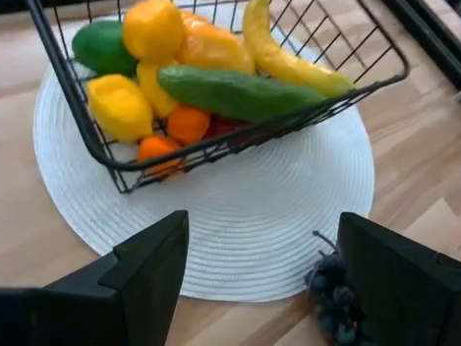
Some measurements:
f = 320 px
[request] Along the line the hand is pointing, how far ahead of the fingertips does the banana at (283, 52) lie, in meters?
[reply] Looks like 0.274 meters.
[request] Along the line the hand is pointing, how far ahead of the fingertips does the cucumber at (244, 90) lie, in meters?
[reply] Looks like 0.194 meters.
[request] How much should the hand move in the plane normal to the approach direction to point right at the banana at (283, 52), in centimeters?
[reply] It's 3.5 centimeters right and 6.0 centimeters up in the gripper's frame.
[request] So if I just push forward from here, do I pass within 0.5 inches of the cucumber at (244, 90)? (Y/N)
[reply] N.
